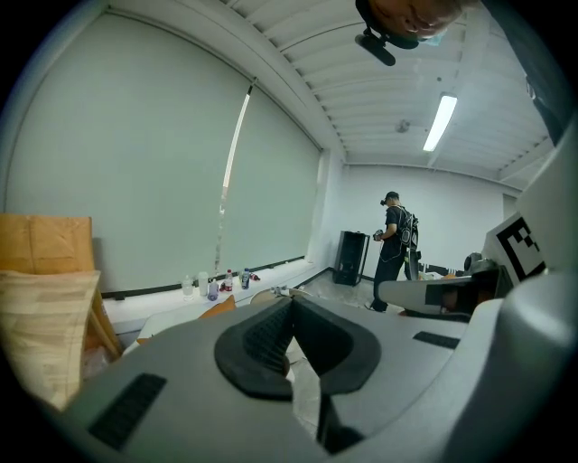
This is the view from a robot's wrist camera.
Which one is more in the foreground, the spot at pixel (x=248, y=169) or the spot at pixel (x=278, y=240)?
Options: the spot at pixel (x=248, y=169) | the spot at pixel (x=278, y=240)
the spot at pixel (x=248, y=169)
Estimate the camera's range to the spot at pixel (x=342, y=170).
Options: 3.2 metres | 2.0 metres
3.2 metres
How much is the distance from the spot at pixel (x=373, y=152) to the spot at pixel (x=208, y=306)?
Options: 5.8 metres | 4.0 metres | 8.5 metres
4.0 metres
Which lies at the greater depth: the spot at pixel (x=373, y=152) or the spot at pixel (x=230, y=146)?
Options: the spot at pixel (x=230, y=146) | the spot at pixel (x=373, y=152)
the spot at pixel (x=373, y=152)
The spot at pixel (x=208, y=306) further away than the spot at pixel (x=264, y=189)?
Options: Yes | No
No
Kindly provide the distance between the spot at pixel (x=230, y=146) and the spot at pixel (x=264, y=189).
Options: 0.3 metres | 0.6 metres
0.6 metres
